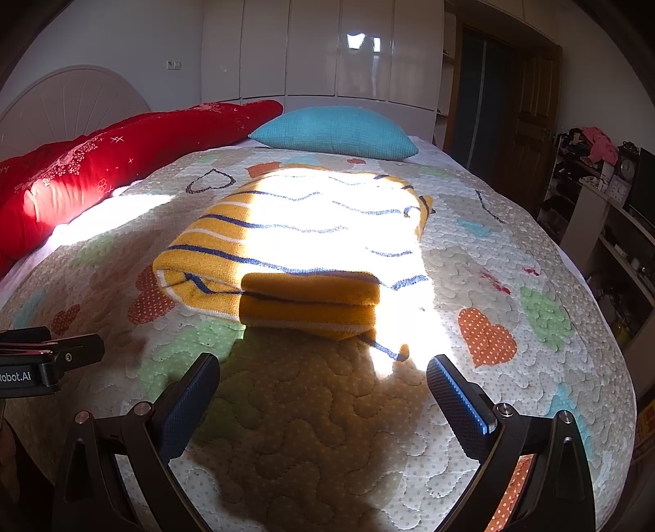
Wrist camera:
**Question:** How far is the spot at (487, 163) away from the spot at (289, 487), in m? Return JSON.
**Answer:** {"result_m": 3.559}

**Question:** distance camera the spot at (487, 163)
(Unit: m) Return JSON.
**Answer:** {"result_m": 2.455}

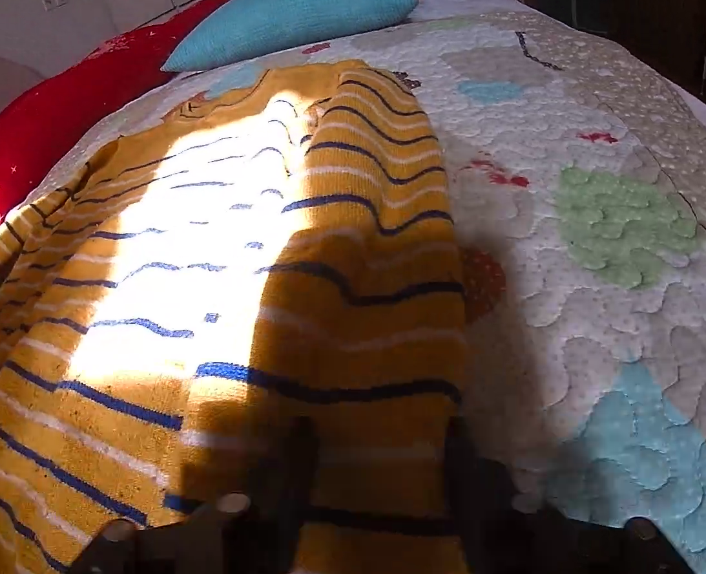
**Question:** How far is the spot at (679, 471) away from the spot at (606, 178), in m? Return JSON.
**Answer:** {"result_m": 0.158}

**Question:** distance camera the spot at (606, 178)
(Unit: m) Return JSON.
**Answer:** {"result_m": 0.181}

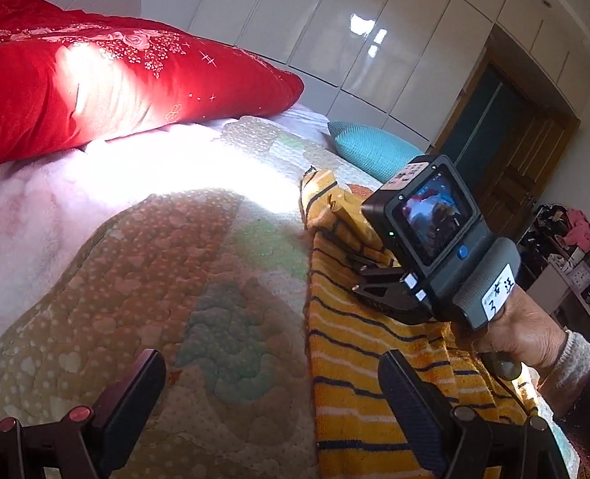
**Question:** How far is the spot at (292, 112) away from the spot at (285, 307), in m? Return JSON.
**Answer:** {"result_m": 1.150}

**Question:** distance camera the spot at (168, 339)
(Unit: m) Return JSON.
**Answer:** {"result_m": 0.147}

